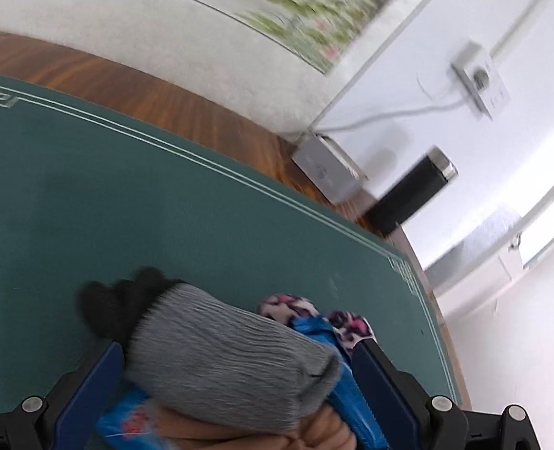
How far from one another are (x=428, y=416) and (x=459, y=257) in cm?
105.4

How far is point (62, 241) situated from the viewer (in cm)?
15.4

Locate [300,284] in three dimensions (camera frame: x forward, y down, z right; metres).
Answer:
(0.281, 0.056, 0.023)

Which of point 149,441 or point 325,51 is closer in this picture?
point 149,441

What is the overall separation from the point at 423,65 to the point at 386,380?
1.967ft

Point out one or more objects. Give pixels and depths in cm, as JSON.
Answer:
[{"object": "leopard-print sock", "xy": [350, 323], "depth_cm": 20.0}, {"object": "blue packet", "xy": [140, 440], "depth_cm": 9.3}, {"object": "grey ribbed sock roll", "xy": [228, 367], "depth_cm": 10.4}]

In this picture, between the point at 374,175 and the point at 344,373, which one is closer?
the point at 344,373

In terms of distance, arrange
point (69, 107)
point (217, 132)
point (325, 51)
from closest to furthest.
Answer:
point (69, 107), point (217, 132), point (325, 51)

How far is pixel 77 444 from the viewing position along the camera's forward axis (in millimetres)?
53

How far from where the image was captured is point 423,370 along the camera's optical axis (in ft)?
1.086

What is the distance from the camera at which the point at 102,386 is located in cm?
7.7

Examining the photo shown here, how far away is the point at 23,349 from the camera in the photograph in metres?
0.100

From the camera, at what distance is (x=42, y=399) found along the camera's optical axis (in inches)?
2.12

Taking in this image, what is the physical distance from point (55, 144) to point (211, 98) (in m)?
0.325

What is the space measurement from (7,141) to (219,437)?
0.263 m

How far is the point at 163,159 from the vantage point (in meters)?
0.276

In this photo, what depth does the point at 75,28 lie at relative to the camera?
0.324 m

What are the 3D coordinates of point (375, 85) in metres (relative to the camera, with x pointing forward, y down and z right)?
(0.506, -0.265, 0.192)
